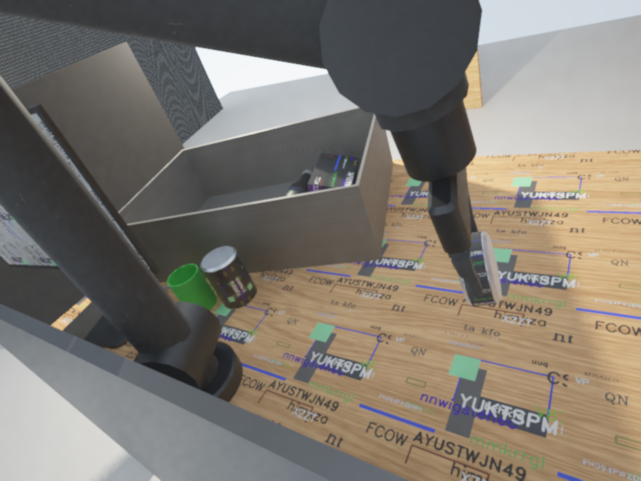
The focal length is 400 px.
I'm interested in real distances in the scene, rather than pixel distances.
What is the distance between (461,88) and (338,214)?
437 mm

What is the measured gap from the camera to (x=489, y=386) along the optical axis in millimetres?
518

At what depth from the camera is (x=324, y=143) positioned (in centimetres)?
108.7

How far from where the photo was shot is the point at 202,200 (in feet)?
4.11

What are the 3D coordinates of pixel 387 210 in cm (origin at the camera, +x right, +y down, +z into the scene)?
(15.2, -6.8, 91.4)

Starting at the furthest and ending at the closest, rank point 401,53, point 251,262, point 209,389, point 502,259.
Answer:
point 251,262, point 502,259, point 209,389, point 401,53

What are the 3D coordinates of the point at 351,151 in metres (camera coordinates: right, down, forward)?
(0.084, -0.240, 1.087)

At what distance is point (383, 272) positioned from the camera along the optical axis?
0.75 meters

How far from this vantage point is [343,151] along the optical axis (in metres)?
1.09

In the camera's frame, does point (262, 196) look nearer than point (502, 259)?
No

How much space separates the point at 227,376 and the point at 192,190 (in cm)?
73.4

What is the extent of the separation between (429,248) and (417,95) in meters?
0.52

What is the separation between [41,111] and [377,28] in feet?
1.69

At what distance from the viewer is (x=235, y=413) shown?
33.3cm

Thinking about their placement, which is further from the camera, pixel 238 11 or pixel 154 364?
pixel 154 364

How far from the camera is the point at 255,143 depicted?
1.13 m

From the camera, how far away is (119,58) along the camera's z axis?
4.318 feet
